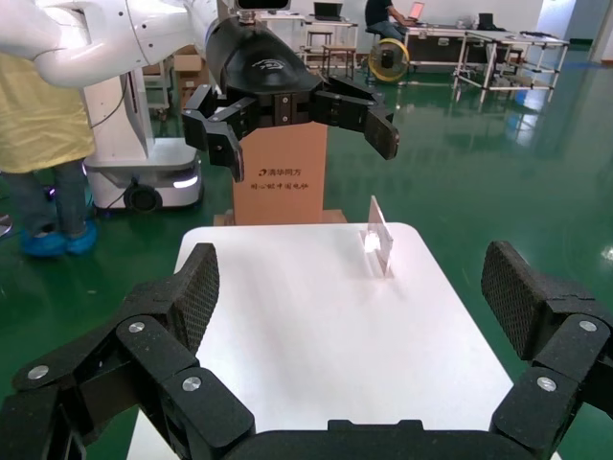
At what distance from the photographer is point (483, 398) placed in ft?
1.948

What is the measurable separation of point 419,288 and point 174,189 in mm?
1956

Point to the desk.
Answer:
[319,315]

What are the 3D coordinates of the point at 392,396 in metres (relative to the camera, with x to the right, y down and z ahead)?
(0.127, 0.245, 0.606)

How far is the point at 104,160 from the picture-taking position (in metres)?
2.334

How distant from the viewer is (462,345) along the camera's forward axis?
67.8 cm

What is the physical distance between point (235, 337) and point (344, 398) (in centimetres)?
21.7

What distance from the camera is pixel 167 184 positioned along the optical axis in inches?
96.47

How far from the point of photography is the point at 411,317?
29.11 inches

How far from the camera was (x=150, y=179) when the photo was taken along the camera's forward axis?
2425 millimetres

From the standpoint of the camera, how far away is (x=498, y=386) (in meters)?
0.607

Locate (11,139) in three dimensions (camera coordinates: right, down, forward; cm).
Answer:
(-119.6, -36.8, 174.9)

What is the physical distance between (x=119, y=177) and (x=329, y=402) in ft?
7.047

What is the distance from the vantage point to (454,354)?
2.180ft
